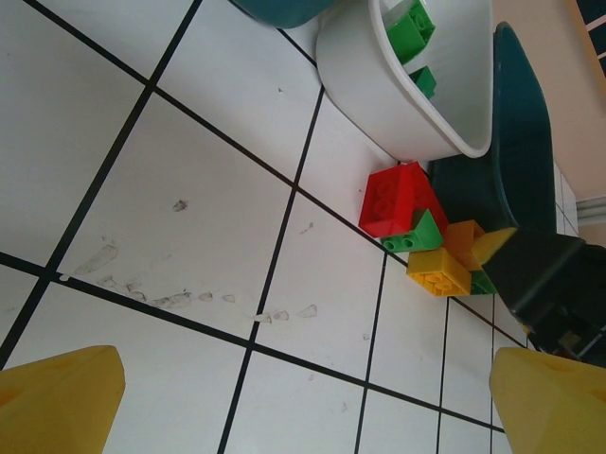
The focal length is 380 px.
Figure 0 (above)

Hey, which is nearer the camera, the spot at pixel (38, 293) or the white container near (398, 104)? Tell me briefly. I'd say the spot at pixel (38, 293).
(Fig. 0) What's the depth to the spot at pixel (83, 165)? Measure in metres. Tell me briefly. I'd say 0.157 m.
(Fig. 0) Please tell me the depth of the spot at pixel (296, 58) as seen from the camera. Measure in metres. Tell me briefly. Somewhere near 0.260 m.
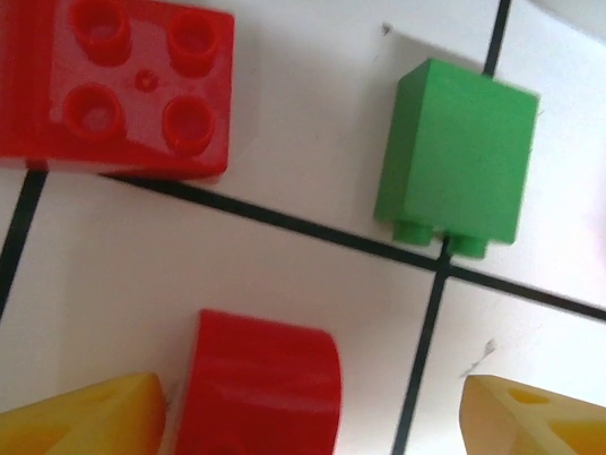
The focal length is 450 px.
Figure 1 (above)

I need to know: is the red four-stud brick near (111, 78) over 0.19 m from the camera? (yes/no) No
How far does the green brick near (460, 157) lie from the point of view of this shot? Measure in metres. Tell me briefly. Somewhere near 0.104 m.
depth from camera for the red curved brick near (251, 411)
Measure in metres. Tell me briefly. Somewhere near 0.075 m.
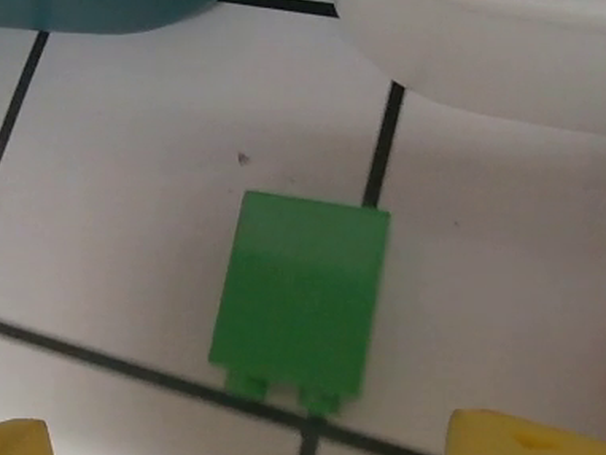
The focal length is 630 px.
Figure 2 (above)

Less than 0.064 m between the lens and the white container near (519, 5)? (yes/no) No
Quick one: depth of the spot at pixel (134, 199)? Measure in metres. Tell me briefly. Close to 0.155 m.
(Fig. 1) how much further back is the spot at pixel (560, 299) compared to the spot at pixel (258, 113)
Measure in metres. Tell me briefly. Around 0.022 m, I think.
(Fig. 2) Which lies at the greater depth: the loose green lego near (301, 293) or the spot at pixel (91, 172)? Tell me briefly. I'd go with the spot at pixel (91, 172).
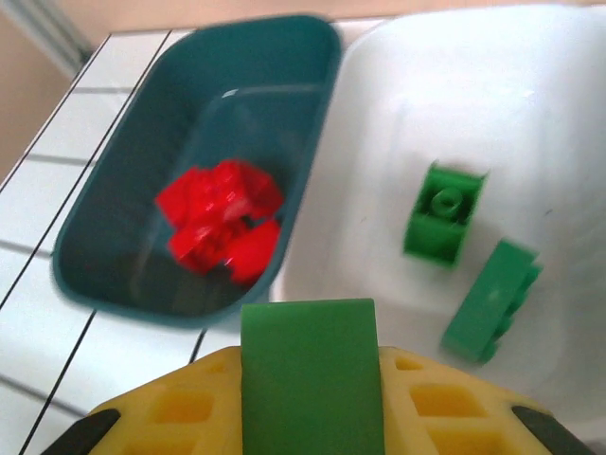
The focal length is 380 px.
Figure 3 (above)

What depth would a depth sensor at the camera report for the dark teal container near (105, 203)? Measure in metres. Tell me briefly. Looks like 0.271 m.
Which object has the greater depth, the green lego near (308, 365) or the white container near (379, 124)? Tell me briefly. The white container, by depth.
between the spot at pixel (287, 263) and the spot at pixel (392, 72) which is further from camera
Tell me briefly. The spot at pixel (392, 72), it's more distant.
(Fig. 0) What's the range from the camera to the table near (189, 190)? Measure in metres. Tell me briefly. 0.189 m.
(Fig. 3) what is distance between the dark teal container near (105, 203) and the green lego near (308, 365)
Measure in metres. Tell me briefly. I'd say 0.245 m.
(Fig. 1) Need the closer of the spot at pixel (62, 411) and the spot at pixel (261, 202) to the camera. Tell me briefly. The spot at pixel (62, 411), it seems.
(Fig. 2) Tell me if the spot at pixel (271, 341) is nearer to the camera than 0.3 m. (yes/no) Yes
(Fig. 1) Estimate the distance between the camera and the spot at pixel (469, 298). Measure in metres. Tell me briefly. 0.121 m from the camera.
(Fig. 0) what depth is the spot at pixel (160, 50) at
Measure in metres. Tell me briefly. It's 0.190 m away.
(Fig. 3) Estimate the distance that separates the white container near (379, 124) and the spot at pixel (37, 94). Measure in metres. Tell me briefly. Just about 0.467 m.
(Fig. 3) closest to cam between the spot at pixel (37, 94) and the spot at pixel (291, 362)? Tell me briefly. Looks like the spot at pixel (291, 362).
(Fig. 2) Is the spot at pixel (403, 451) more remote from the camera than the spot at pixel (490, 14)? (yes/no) Yes
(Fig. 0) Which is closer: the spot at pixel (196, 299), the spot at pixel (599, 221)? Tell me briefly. Should be the spot at pixel (196, 299).
